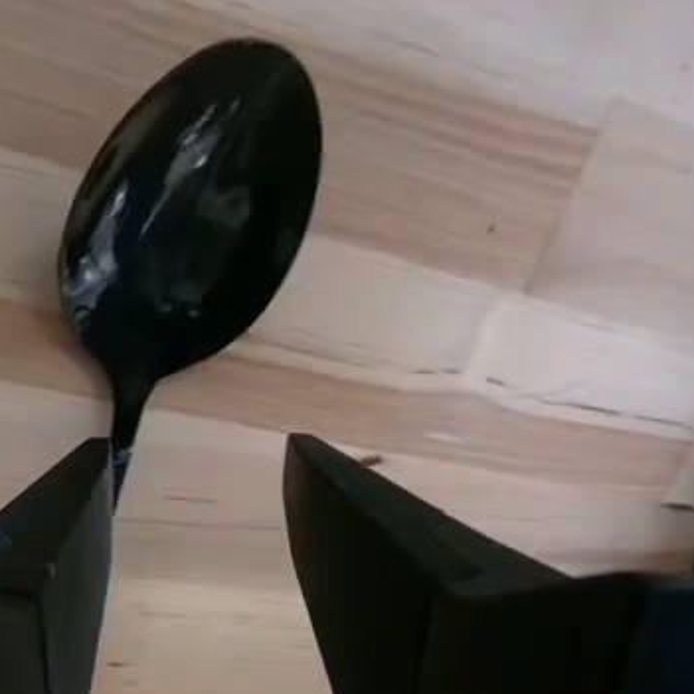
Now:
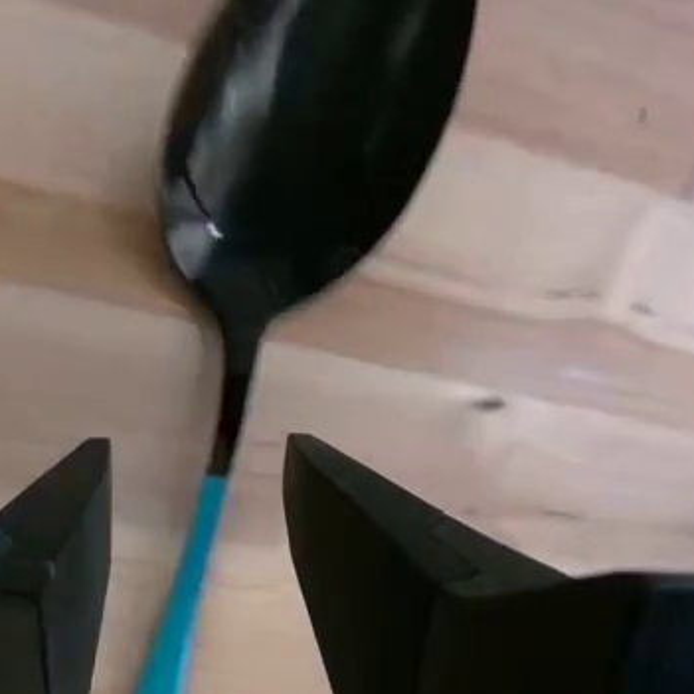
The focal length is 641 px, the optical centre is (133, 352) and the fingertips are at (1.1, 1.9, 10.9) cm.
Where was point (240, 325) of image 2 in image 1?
[129, 385]
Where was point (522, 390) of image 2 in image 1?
[394, 448]
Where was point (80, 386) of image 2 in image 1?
out of view
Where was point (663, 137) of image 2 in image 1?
[507, 246]
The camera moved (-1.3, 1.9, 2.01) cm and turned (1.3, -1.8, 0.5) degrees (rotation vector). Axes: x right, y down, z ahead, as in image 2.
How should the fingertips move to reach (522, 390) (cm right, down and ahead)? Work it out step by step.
In image 1: (394, 448)
Lens distortion: small
Corrected for the turn = (394, 448) rotated by (-1.3, 1.8, -0.5) degrees = (420, 462)
Parallax in x = 420 - 522 = -102 px
Pixels from centre = 420 - 133 = 287 px
Depth = (focal length * move right - pixels from centre * move ahead) / parallax = (641 * (-1.3) - 287 * 2.01) / (-102) = (-833.3 - 576.87) / (-102) = -1410.17 / (-102) = 13.8 cm
Right of the camera = (x - centre x) * depth / focal length = (522 - 133) * 13.8 / 641 = 8.4 cm
Down from the camera = (y - centre y) * depth / focal length = (390 - 352) * 13.8 / 641 = 0.8 cm
From the fingertips = (right, down, depth) - fingertips = (8.4, 0.8, 13.8) - (1.1, 1.9, 10.9) = (7.3, -1.1, 2.9) cm
Is that point where the fingertips would close? no
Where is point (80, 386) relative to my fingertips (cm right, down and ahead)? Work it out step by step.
In image 1: out of view, so can't triangulate
Depth by eye ≈ 11.9 cm
Right of the camera = (x - centre x) * depth / focal length = (80 - 133) * 11.9 / 641 = -1.0 cm
Down from the camera = (y - centre y) * depth / focal length = (386 - 352) * 11.9 / 641 = 0.6 cm
From the fingertips = (right, down, depth) - fingertips = (-1.0, 0.6, 11.9) - (1.1, 1.9, 10.9) = (-2.1, -1.3, 1.0) cm
Is that point where the fingertips would close? maybe
